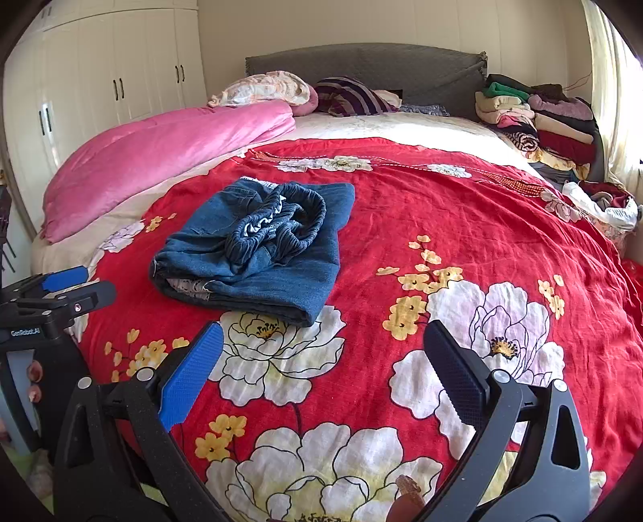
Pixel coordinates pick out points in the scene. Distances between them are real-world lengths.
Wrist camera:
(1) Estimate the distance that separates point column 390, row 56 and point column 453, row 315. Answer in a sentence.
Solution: The distance of point column 390, row 56 from point column 453, row 315 is about 2098 millimetres.
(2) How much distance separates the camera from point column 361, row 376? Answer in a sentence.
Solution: From the viewpoint of this photo, point column 361, row 376 is 154 millimetres away.
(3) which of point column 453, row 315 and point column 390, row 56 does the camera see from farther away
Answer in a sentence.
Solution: Between point column 390, row 56 and point column 453, row 315, the one that lies farther from the camera is point column 390, row 56.
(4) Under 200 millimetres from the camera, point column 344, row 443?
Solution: yes
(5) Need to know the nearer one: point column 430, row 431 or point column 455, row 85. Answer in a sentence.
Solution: From the camera's viewpoint, the closer of point column 430, row 431 and point column 455, row 85 is point column 430, row 431.
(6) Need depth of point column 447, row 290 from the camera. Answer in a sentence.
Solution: The camera depth at point column 447, row 290 is 198 millimetres.
